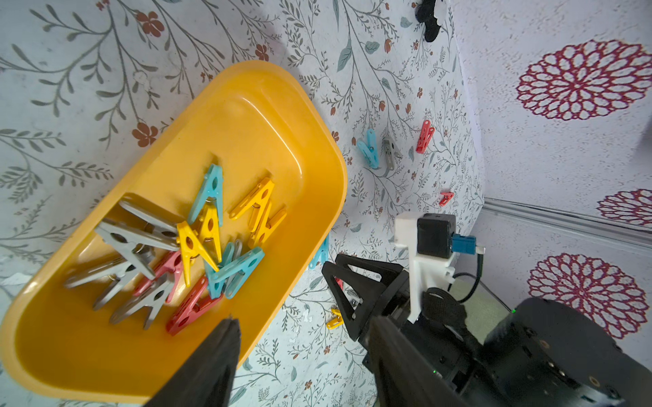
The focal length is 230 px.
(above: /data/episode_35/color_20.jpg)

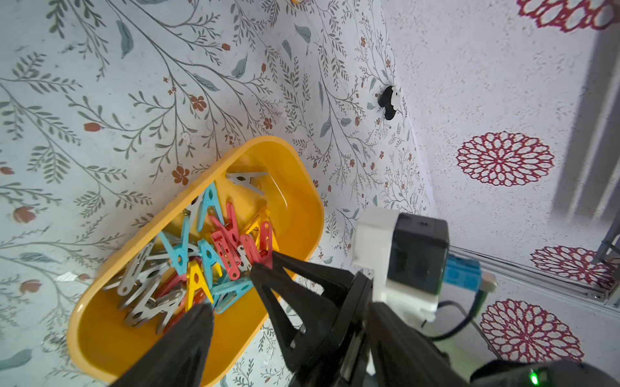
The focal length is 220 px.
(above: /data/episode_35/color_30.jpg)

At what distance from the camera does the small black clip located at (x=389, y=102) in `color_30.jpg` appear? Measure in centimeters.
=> The distance from the camera to the small black clip located at (x=389, y=102) in `color_30.jpg` is 44.2 cm.
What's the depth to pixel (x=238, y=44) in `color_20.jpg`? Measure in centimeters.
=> The camera sees pixel (x=238, y=44) in `color_20.jpg` at a depth of 20.7 cm.
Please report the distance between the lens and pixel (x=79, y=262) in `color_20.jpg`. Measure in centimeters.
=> Along the camera's viewing axis, pixel (x=79, y=262) in `color_20.jpg` is 17.0 cm out.
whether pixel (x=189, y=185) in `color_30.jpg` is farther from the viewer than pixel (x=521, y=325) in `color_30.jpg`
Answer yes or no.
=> no
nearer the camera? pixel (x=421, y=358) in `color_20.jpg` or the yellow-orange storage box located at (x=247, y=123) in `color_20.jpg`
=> Comparing pixel (x=421, y=358) in `color_20.jpg` with the yellow-orange storage box located at (x=247, y=123) in `color_20.jpg`, the nearer to the camera is pixel (x=421, y=358) in `color_20.jpg`.
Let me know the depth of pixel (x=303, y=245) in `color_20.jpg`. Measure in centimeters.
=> The z-distance from the camera to pixel (x=303, y=245) in `color_20.jpg` is 24.4 cm.
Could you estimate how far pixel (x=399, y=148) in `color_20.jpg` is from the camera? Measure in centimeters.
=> The range from the camera to pixel (x=399, y=148) in `color_20.jpg` is 40.5 cm.
